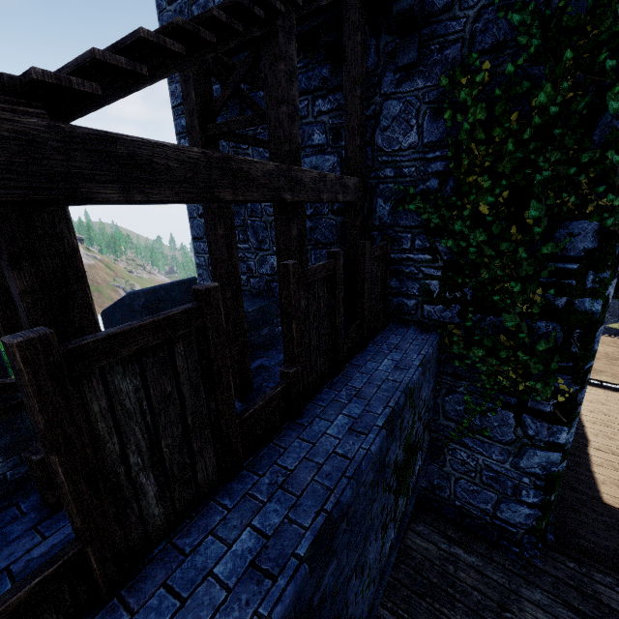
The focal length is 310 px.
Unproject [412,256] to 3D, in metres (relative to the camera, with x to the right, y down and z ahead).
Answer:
(1.85, -0.95, 5.57)

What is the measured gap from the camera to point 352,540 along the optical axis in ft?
9.16

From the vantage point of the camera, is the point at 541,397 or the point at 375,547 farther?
the point at 541,397

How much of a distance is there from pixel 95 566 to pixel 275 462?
141 centimetres

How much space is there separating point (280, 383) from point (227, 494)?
3.50ft

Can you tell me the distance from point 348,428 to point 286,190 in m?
2.63

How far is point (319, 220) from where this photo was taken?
21.5 ft

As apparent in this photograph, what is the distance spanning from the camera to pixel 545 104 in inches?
153

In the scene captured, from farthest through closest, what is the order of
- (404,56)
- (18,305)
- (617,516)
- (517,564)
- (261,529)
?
(617,516)
(517,564)
(404,56)
(261,529)
(18,305)

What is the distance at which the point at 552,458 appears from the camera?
5.14 metres

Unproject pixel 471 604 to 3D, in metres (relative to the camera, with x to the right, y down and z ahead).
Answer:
(2.62, 4.75, 5.00)

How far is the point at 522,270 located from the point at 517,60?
2695mm

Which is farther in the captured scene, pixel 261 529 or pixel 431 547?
pixel 431 547

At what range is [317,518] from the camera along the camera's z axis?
7.60 feet

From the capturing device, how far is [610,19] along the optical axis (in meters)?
3.43

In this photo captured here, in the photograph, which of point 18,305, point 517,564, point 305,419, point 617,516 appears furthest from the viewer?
point 617,516

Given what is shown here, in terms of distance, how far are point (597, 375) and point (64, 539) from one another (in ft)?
49.7

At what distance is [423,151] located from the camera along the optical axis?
197 inches

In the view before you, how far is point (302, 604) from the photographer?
2055 millimetres

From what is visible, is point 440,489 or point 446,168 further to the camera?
point 440,489

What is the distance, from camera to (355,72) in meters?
4.78

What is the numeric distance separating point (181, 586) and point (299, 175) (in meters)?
3.70

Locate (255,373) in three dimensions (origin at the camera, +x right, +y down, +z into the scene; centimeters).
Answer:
(-112, 134, 646)
